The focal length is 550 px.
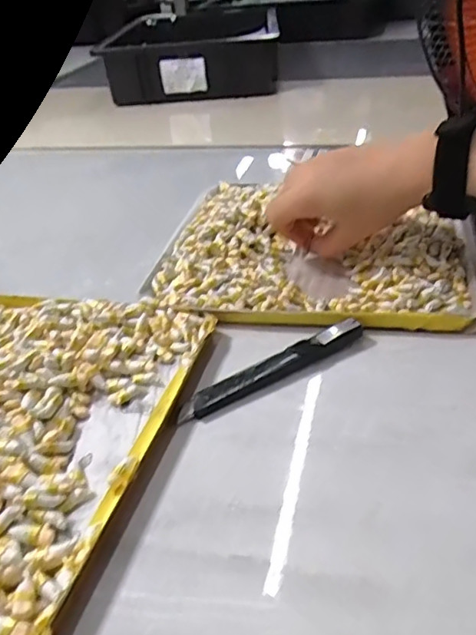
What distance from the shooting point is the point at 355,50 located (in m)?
1.193

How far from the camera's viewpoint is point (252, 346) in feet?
1.173

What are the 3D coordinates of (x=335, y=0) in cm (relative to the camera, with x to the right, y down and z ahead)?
(21.8, -71.1, 125.5)

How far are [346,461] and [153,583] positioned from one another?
105 mm

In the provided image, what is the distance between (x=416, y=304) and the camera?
365 mm

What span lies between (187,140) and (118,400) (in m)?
0.734

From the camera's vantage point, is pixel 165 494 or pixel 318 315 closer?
pixel 165 494

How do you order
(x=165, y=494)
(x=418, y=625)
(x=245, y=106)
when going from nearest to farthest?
(x=418, y=625) → (x=165, y=494) → (x=245, y=106)

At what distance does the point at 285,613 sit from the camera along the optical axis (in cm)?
21.2

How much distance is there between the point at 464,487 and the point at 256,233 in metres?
0.276

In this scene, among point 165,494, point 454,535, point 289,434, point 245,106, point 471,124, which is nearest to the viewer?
point 454,535

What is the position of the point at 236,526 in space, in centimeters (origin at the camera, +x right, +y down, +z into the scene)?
(-0.1, 9.5, 24.9)

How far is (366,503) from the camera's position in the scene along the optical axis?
249 mm

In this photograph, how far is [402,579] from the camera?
0.713 feet

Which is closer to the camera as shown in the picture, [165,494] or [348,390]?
[165,494]

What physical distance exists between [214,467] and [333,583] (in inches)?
3.30

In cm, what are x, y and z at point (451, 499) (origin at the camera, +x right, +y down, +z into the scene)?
(9.9, 8.4, 25.0)

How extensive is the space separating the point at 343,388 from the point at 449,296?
0.388 ft

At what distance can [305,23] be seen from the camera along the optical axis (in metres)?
1.329

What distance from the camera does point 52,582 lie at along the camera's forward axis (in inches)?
8.75

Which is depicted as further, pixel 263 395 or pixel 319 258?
pixel 319 258

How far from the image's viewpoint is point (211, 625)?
212 millimetres

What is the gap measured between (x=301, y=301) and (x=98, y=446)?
16.9 centimetres
